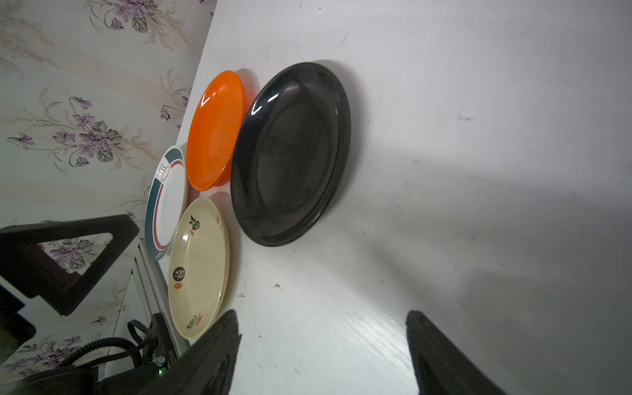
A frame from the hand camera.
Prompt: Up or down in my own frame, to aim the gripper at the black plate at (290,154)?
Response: In the end effector's frame, the vertical direction toward the black plate at (290,154) is up.

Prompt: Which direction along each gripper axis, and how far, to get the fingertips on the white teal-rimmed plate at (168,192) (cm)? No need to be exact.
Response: Move 28 centimetres to the left, 9 centimetres down and 30 centimetres forward.

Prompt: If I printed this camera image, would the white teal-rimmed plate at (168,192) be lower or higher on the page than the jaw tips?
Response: The white teal-rimmed plate at (168,192) is higher in the camera image.

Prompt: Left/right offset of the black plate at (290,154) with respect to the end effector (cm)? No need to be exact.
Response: Around 3 centimetres to the left.

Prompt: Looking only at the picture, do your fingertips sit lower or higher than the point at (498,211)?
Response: The fingertips are lower in the picture.

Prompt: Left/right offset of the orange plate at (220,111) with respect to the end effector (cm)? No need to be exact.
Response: Around 13 centimetres to the left.

